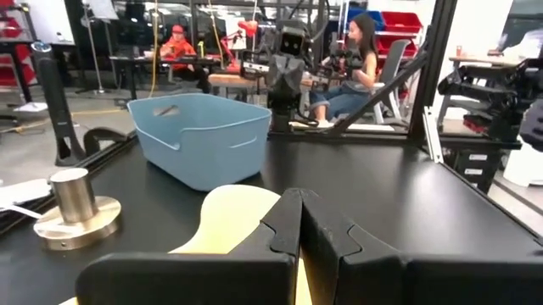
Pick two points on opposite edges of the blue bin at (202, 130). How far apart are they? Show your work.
Physical size ≈ 25.5 cm
Opposite edges: (138, 133), (264, 151)
Size in pixels = √((264 - 138)² + (151 - 133)²) = 127 px
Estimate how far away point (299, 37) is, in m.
0.595
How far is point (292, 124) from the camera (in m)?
0.840
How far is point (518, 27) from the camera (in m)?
2.713
